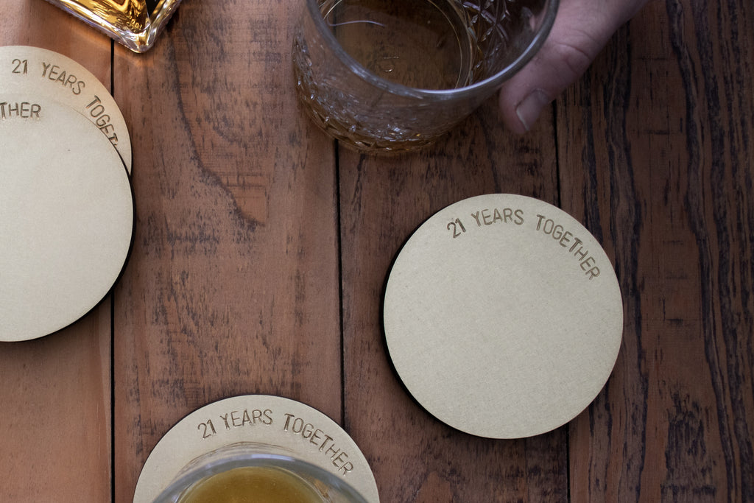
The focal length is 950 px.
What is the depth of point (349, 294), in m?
0.37
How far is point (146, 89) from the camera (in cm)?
37.1
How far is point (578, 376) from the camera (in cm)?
37.2
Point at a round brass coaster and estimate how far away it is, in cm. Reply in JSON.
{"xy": [504, 316], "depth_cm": 37.0}
